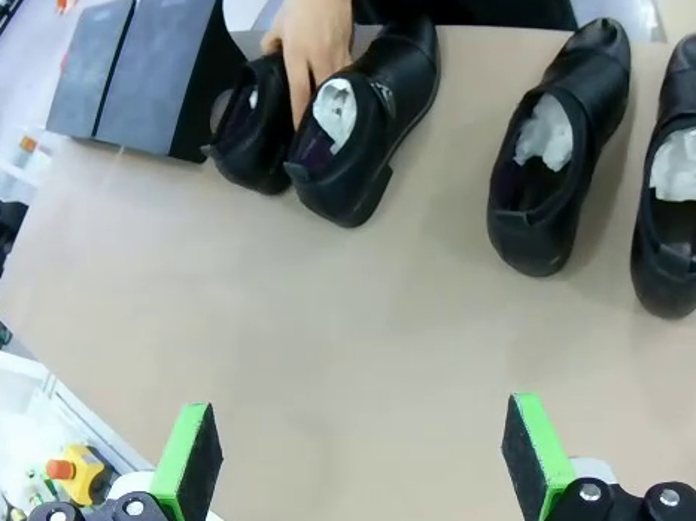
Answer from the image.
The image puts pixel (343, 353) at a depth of 507 mm.
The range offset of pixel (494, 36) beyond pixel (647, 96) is 106 mm.
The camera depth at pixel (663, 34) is 1215 mm.
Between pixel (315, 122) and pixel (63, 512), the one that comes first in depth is pixel (63, 512).
